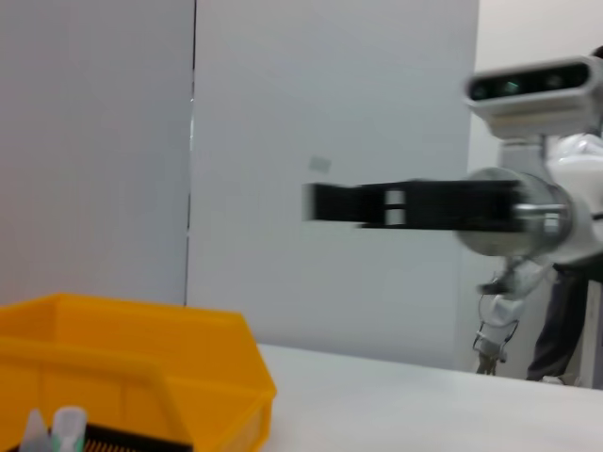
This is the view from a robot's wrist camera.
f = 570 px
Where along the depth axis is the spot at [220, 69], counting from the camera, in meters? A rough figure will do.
0.83 m
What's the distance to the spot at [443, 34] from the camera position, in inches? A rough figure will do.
30 in
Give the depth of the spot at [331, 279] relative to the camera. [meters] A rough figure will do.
0.82 m
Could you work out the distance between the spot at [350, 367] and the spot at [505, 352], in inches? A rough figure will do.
54 in
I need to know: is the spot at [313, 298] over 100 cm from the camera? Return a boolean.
false
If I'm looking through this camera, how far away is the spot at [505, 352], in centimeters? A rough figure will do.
192 cm
